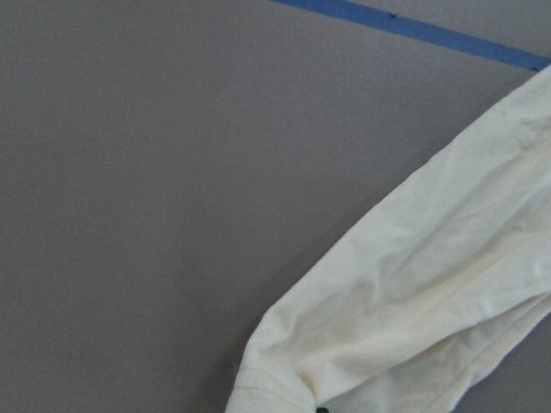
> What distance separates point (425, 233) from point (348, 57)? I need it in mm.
approximately 88 mm
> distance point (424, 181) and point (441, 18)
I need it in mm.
approximately 89 mm
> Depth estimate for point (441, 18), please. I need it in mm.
approximately 210 mm
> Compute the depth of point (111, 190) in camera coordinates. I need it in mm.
approximately 157 mm
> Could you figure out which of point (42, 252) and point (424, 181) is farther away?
point (424, 181)
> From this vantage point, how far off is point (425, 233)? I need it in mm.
approximately 185 mm
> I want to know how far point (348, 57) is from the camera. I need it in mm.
approximately 192 mm
